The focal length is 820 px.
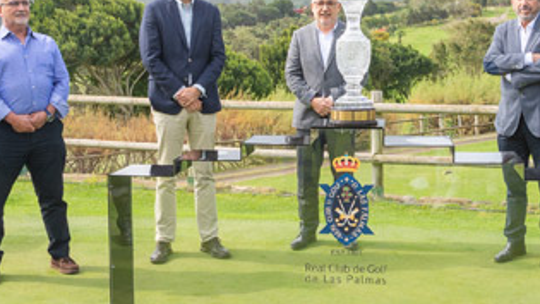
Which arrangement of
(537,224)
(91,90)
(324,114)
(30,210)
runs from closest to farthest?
1. (537,224)
2. (324,114)
3. (30,210)
4. (91,90)

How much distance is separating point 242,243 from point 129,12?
28.5 metres

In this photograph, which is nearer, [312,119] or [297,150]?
[297,150]

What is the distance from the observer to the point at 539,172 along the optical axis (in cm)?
361

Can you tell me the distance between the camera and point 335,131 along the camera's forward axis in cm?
388

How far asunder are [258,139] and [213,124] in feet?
4.63

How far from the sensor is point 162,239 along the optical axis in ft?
13.4

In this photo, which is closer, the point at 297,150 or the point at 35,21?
the point at 297,150

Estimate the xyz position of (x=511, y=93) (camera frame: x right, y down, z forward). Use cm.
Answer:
(153, -37, 507)

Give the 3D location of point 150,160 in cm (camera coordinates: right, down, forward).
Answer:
(-126, 9, 883)

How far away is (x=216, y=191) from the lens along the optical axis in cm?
431

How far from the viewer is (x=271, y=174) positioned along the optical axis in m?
4.08

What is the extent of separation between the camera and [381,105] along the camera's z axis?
25.1ft

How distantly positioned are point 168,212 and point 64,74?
1.76 m

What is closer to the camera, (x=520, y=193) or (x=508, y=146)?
(x=520, y=193)

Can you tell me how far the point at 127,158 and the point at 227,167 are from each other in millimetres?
5180

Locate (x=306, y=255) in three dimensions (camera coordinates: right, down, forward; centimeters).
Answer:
(17, 48, 388)

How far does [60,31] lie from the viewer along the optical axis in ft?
96.7

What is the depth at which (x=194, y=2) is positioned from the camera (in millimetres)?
5406

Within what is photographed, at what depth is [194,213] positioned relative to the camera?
397 cm

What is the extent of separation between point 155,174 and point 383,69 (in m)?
37.1

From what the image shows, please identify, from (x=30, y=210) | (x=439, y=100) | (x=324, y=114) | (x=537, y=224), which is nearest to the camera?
(x=537, y=224)

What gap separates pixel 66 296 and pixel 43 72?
137cm
